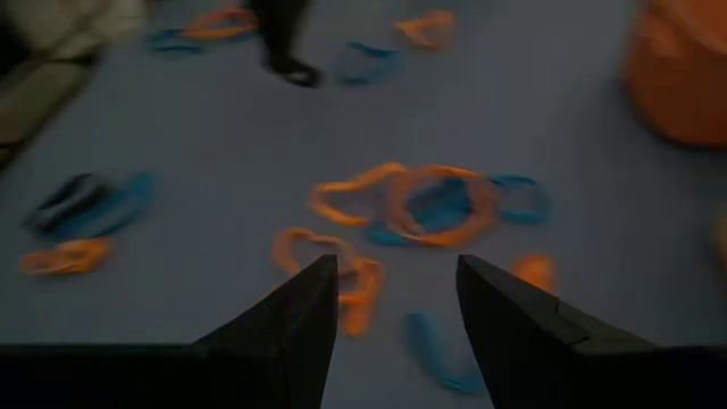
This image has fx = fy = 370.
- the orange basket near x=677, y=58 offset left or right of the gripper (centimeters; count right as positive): 20
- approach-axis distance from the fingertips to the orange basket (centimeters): 18
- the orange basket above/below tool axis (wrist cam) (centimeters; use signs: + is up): 6
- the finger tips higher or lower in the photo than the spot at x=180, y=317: higher
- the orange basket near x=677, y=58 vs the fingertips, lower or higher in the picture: higher
